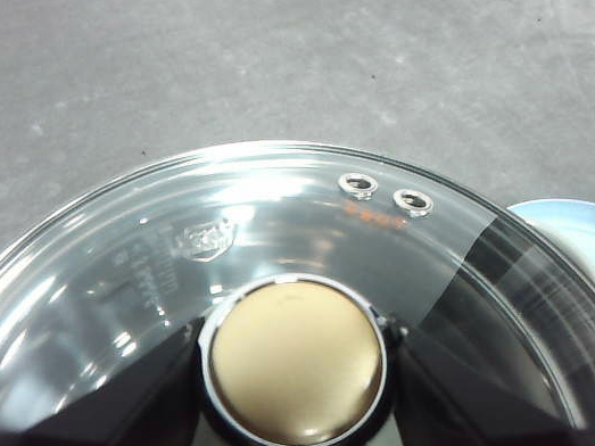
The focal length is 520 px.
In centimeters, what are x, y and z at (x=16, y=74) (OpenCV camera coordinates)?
(-24.8, -13.1, 45.9)

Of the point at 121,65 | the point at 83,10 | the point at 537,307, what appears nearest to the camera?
the point at 537,307

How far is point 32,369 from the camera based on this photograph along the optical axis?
0.616 feet

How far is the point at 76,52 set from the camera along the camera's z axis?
481 mm

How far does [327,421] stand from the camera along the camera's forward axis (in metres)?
0.108

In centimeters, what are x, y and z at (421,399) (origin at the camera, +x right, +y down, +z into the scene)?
(2.6, 3.7, 10.7)

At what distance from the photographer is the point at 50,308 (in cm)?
19.3

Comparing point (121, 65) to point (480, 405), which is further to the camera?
point (121, 65)

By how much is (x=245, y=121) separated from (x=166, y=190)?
246mm

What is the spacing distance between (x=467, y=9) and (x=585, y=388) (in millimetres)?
520

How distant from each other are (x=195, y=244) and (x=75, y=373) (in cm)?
6.6

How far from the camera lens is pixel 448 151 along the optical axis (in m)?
0.444

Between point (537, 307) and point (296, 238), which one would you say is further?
point (296, 238)

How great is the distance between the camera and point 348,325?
0.394ft

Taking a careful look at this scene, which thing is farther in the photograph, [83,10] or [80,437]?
[83,10]

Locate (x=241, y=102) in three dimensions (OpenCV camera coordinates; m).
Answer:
(-0.049, -0.106, 0.458)

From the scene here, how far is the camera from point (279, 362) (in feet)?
0.377

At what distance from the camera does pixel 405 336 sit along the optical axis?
0.118 meters

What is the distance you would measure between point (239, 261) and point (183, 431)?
0.097 metres

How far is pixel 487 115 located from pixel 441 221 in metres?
0.318

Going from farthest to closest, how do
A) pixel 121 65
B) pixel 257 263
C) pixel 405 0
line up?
pixel 405 0, pixel 121 65, pixel 257 263

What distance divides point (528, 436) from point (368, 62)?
0.478m

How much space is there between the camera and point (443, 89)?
1.622 ft
